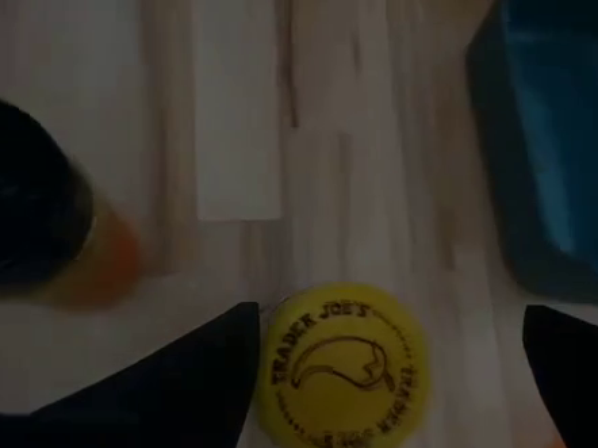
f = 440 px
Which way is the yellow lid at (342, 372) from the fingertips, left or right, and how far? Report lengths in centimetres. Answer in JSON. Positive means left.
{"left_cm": 1.4}
